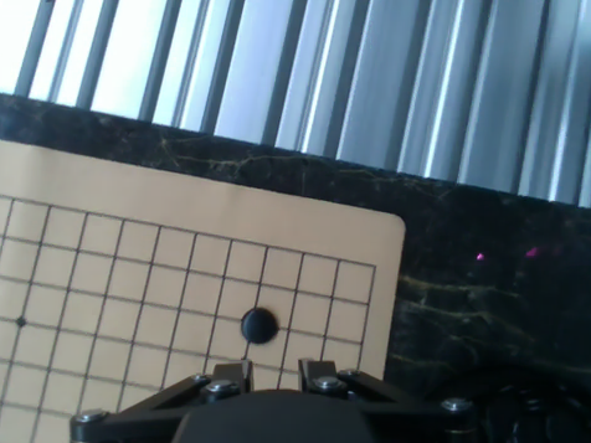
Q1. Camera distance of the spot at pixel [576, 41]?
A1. 0.376 m or so.

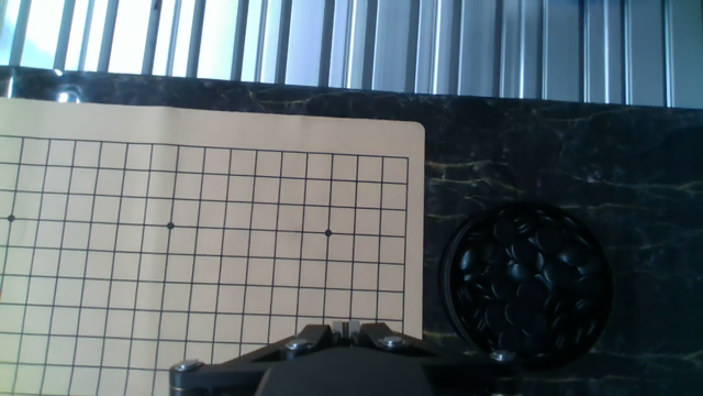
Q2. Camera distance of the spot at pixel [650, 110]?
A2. 0.454 m or so.

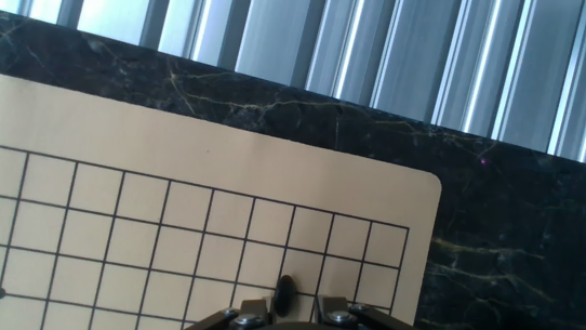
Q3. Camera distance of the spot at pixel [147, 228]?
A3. 0.254 m or so.

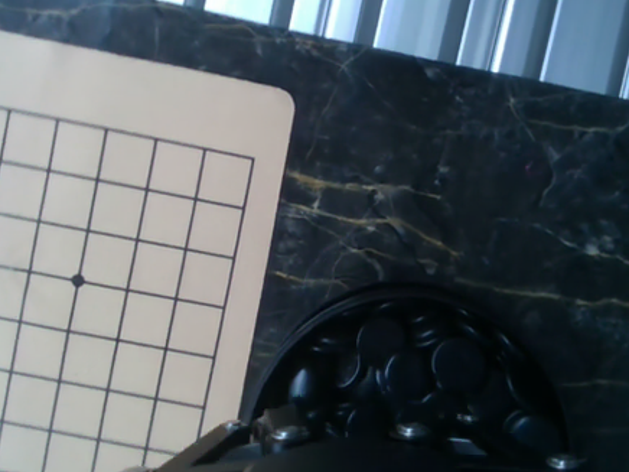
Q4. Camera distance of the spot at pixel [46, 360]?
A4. 0.315 m or so.

